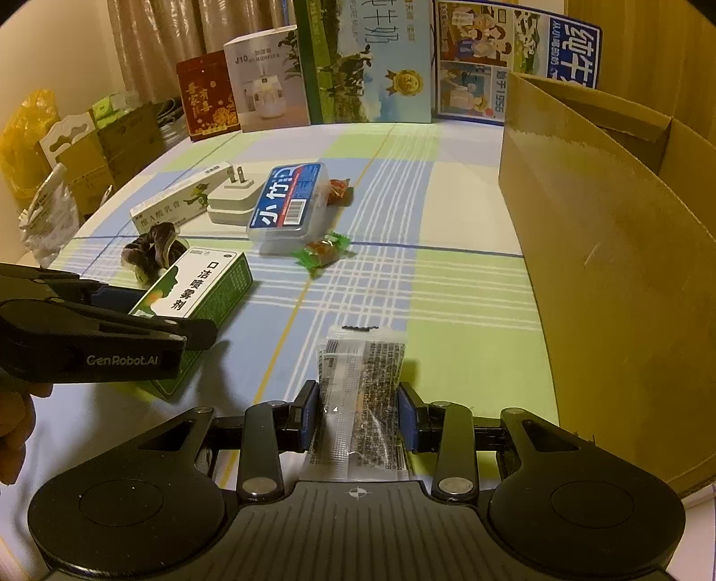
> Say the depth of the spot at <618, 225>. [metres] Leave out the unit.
0.096
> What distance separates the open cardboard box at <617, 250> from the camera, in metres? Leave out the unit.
0.098
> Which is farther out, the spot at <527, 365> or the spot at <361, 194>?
spot at <361, 194>
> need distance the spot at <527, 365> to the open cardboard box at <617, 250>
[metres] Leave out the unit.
0.097
